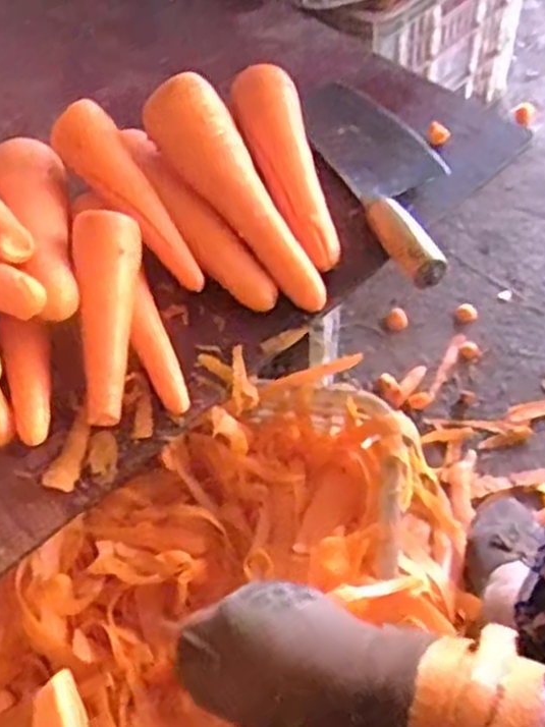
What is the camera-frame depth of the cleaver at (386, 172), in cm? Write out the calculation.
Edges: (311, 92), (441, 279)
True size across the line of sight ~ 19.4 cm
Size in pixels = sqrt((441 - 311)**2 + (279 - 92)**2) = 228 px
Focal length ~ 770 px
Depth = focal length * true size / size in pixels = 770 * 19.4 / 228 = 65.5 cm
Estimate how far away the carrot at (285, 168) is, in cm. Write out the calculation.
Edges: (251, 65), (331, 268)
True size across the line of sight ~ 18.3 cm
Size in pixels = sqrt((331 - 251)**2 + (268 - 65)**2) = 218 px
Depth = focal length * true size / size in pixels = 770 * 18.3 / 218 = 64.6 cm
